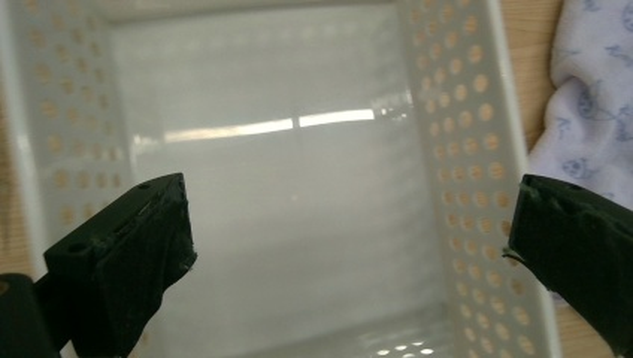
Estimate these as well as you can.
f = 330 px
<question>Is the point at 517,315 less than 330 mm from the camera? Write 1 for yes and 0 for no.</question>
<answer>1</answer>
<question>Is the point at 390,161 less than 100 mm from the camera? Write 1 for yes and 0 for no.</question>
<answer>0</answer>
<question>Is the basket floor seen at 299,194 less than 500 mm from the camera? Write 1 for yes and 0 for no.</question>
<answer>1</answer>
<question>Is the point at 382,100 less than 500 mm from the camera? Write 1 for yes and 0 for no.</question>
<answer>1</answer>
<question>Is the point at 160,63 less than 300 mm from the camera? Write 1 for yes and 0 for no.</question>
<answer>1</answer>
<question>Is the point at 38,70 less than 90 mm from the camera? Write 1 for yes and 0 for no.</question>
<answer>0</answer>
